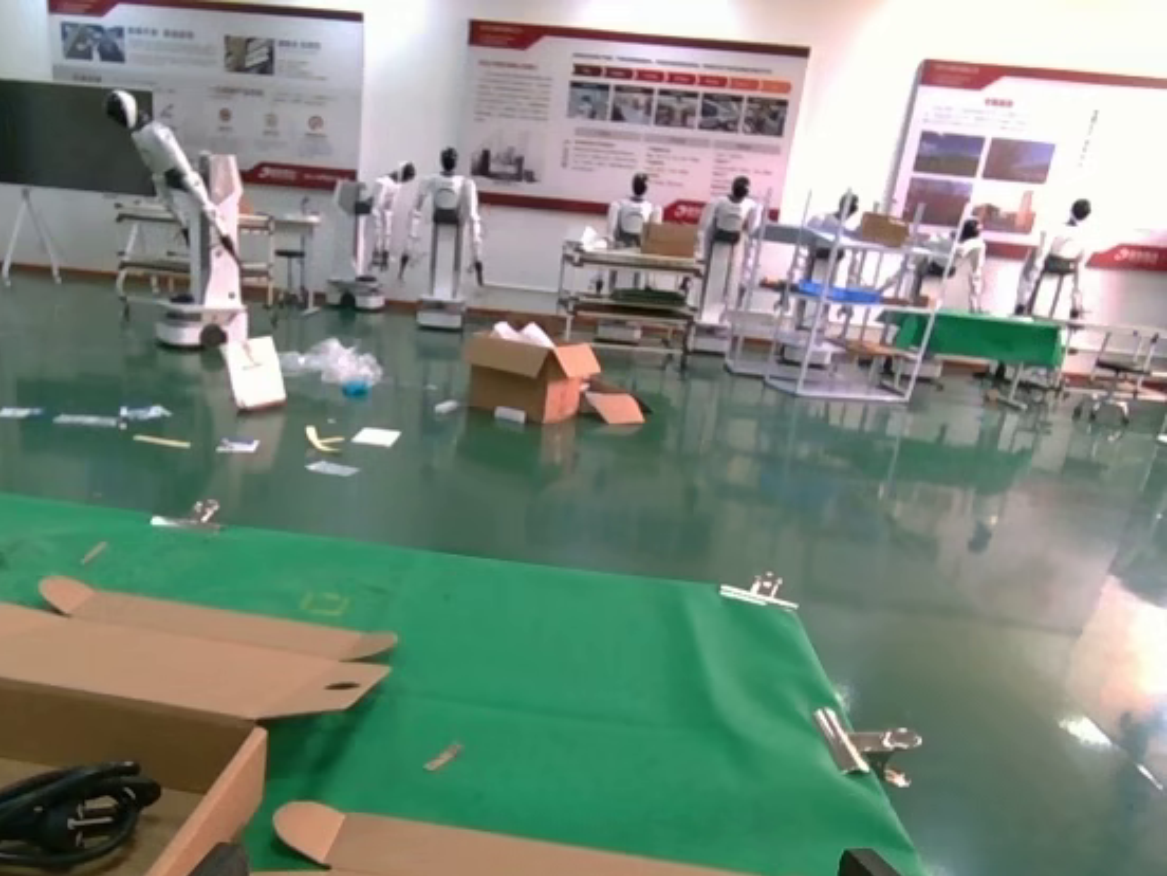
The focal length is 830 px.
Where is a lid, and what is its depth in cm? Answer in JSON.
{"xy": [70, 597], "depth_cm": 69.5}
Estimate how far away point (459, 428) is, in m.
4.313
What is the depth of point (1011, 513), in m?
3.801
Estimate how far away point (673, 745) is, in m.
0.582
